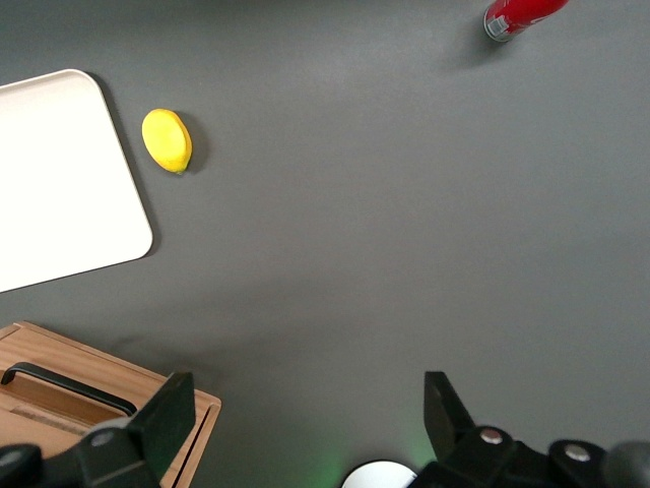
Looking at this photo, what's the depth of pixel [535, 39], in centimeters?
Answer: 53.4 cm
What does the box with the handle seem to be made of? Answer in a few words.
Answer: Wood
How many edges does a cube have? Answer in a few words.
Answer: 12 edges
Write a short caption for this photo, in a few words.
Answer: Lemon, tray and wooden box on gray surface
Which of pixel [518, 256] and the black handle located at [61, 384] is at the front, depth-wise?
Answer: The black handle located at [61, 384]
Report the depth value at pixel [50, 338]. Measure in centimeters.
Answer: 60.1 cm
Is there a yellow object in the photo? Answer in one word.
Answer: Yes
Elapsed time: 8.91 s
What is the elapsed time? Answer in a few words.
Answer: 8.91 s
